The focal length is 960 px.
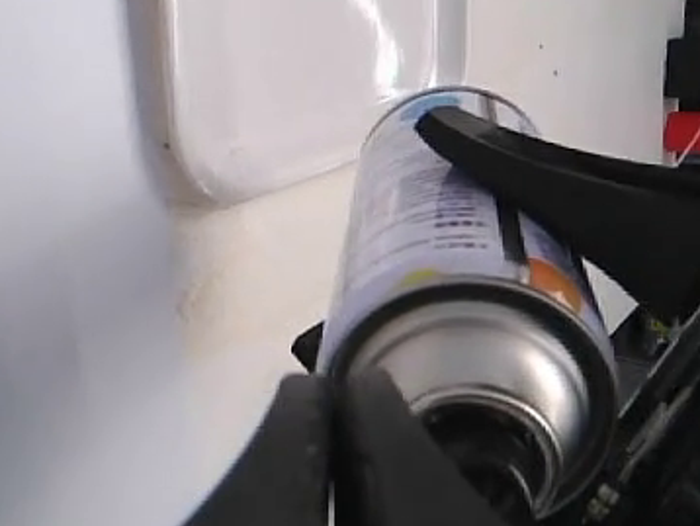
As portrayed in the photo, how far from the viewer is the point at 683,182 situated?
0.20m

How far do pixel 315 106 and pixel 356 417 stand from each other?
0.877 feet

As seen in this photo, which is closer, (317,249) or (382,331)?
(382,331)

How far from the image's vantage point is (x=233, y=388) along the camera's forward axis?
1.132ft

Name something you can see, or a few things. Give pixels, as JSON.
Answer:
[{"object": "spray can", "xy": [464, 259]}]

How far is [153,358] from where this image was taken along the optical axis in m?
0.31

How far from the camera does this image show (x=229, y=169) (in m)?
0.32

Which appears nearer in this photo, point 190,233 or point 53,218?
point 53,218

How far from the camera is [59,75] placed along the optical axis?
25.9 cm

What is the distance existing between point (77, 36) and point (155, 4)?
0.100 feet

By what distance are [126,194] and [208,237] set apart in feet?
0.14

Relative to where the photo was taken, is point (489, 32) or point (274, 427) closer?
point (274, 427)

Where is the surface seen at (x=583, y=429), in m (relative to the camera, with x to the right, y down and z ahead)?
(0.040, 0.028, 0.166)

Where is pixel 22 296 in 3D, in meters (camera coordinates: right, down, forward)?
(-0.089, 0.009, 0.262)

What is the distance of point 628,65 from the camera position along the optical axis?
0.67 meters

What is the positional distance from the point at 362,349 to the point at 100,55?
0.15 m

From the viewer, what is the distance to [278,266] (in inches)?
13.99

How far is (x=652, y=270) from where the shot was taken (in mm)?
205
